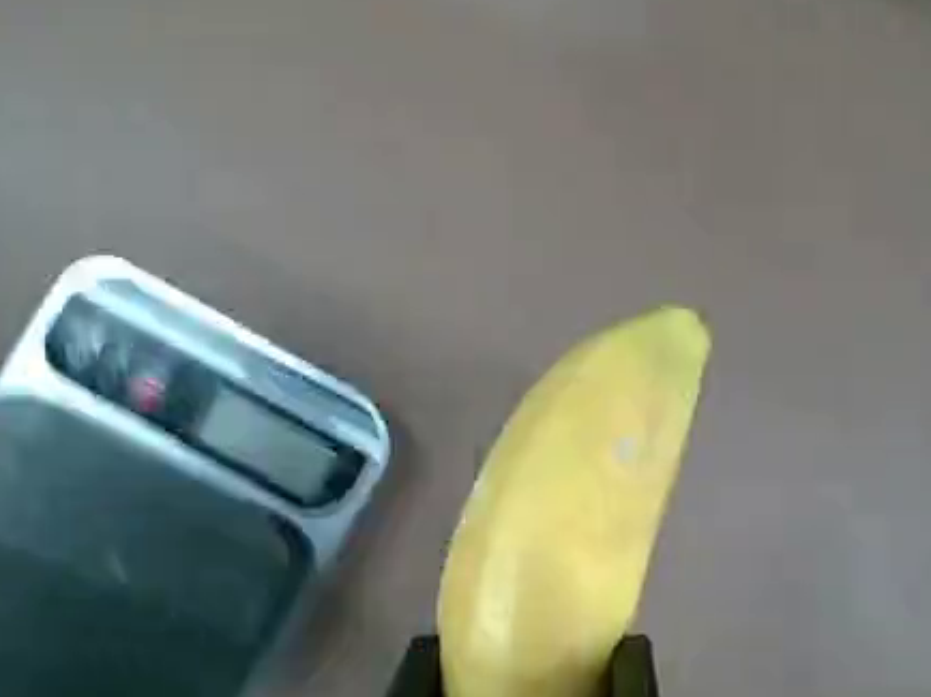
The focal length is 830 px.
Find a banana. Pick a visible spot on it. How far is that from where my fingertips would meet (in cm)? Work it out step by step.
Where the fingertips would meet: at (534, 672), depth ≈ 15.6 cm
Banana: at (558, 550), depth ≈ 13.7 cm
Forward = object depth − fingertip depth = 13.7 − 15.6 = -1.9 cm
Right of the fingertips ≈ 0.5 cm
Down from the fingertips ≈ -2.7 cm
Distance = √(forward² + right² + down²) = √((-1.9)² + 0.5² + (-2.7)²) = 3.3 cm
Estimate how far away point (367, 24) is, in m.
0.365
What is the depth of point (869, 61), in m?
0.373
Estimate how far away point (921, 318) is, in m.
0.361
